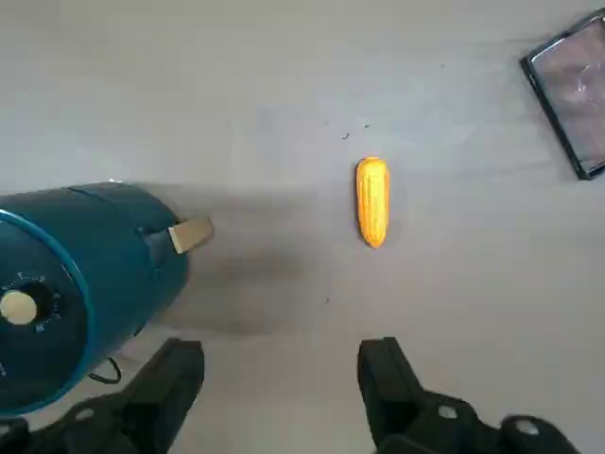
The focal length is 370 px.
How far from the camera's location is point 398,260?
0.59 m

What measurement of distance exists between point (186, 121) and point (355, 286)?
371 mm

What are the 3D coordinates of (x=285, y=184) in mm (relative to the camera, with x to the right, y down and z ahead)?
(-30, -72, 571)

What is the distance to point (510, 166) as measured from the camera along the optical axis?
56.2 centimetres

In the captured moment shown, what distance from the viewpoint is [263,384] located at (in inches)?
24.80

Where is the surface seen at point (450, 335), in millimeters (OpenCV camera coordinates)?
(243, 175, 611)

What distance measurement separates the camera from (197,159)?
56.6cm

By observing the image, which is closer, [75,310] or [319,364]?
[75,310]

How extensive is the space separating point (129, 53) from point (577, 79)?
0.67 metres

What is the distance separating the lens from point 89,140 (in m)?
0.56

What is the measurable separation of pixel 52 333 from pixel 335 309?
0.39 m

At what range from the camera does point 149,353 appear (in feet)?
2.04

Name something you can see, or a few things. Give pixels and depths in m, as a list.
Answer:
- orange-yellow corn (372,200): 0.533 m
- tan handle (192,234): 0.500 m
- fryer (77,284): 0.343 m

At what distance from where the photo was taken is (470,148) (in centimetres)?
55.8

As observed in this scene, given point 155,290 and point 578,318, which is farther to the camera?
point 578,318

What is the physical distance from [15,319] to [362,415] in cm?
53.5

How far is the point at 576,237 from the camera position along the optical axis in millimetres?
580
